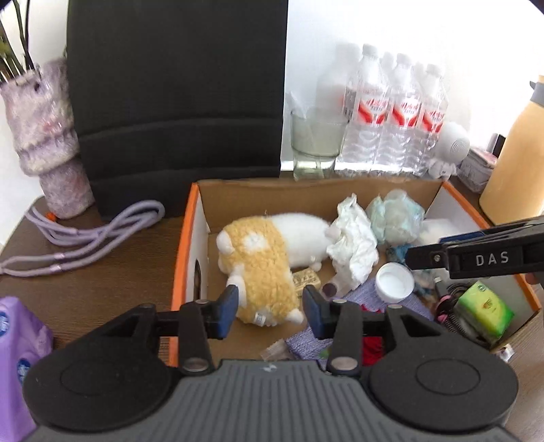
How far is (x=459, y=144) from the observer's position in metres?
0.354

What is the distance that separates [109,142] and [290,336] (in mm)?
293

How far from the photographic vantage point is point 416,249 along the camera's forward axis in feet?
0.593

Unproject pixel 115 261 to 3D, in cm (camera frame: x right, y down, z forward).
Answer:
(-18.3, 4.0, 25.7)

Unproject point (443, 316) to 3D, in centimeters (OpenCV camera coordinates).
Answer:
(17.4, 8.9, 20.2)

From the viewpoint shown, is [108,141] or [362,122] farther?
[362,122]

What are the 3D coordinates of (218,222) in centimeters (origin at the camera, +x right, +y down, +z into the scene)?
(-6.0, -0.6, 28.6)

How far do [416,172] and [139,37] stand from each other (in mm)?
504

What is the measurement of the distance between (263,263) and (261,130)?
6.04 inches

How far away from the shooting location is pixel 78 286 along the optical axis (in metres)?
0.225

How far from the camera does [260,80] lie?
0.230 metres

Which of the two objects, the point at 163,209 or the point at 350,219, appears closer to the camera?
the point at 350,219

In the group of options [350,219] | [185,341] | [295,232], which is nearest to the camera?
[185,341]

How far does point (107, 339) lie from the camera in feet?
0.201

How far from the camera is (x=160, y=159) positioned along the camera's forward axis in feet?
0.910

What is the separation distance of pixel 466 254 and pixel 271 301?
0.138 m

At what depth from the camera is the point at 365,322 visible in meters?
0.088

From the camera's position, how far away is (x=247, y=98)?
243 millimetres

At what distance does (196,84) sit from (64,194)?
0.859 ft

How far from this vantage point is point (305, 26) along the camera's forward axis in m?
0.275

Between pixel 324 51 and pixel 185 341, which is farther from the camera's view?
pixel 324 51

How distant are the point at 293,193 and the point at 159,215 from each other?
0.546 feet

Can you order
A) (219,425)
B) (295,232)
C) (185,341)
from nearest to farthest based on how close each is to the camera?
(219,425), (185,341), (295,232)
